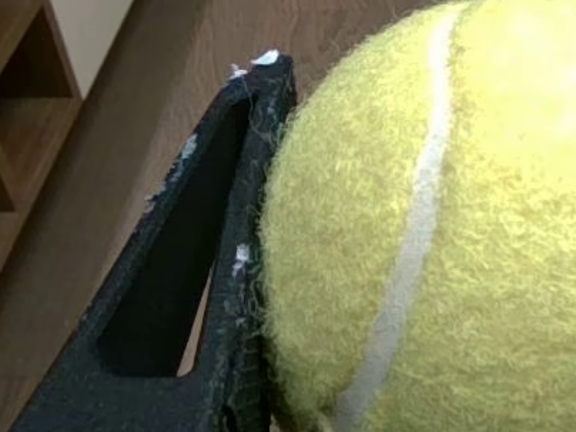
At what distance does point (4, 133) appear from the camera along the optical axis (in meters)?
1.02

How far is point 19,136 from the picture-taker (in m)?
1.02

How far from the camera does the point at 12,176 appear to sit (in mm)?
973

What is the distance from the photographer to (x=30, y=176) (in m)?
0.98

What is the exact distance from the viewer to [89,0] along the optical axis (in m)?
1.08

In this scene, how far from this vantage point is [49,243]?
3.569 feet
